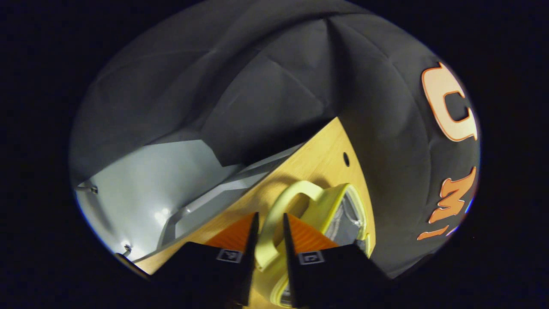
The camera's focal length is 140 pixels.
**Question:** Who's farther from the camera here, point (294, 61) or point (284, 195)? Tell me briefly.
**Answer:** Point (294, 61), I'd say.

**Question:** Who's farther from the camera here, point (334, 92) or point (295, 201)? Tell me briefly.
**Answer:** Point (334, 92), I'd say.

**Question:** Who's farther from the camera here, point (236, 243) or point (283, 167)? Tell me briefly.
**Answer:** Point (283, 167), I'd say.

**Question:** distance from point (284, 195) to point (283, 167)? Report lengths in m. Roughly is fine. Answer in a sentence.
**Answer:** I get 0.08 m.

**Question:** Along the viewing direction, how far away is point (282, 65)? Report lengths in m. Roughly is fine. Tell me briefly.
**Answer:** 0.42 m from the camera.

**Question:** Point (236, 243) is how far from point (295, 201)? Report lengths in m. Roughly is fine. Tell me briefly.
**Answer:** Roughly 0.15 m in a straight line.

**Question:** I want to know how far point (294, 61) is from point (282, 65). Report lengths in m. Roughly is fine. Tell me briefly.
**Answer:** About 0.06 m apart.

